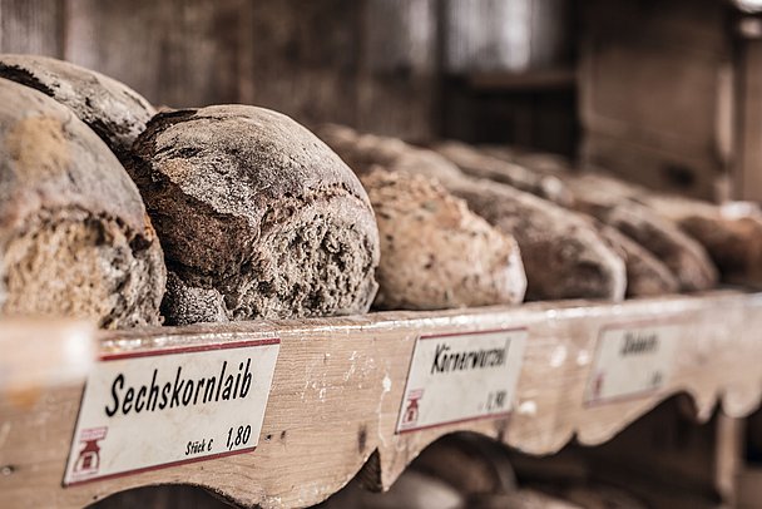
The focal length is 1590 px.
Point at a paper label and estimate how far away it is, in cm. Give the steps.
Location: (169, 408)
Endpoints: (72, 443), (272, 372)
Apparent size = √((272 - 72)² + (443 - 372)²) = 212 px
Real size ≈ 10.4 cm
Distance from the camera = focal length · real size / apparent size = 1590 · 10.4 / 212 = 78.0 cm
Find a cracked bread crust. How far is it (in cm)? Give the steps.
Location: (255, 218)
Endpoints: (142, 136), (370, 304)
Apparent size = √((370 - 142)² + (304 - 136)²) = 283 px
Real size ≈ 15.2 cm
Distance from the camera = focal length · real size / apparent size = 1590 · 15.2 / 283 = 85.4 cm
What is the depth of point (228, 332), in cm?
79.6
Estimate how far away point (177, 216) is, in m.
0.828
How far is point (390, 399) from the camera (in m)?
0.942
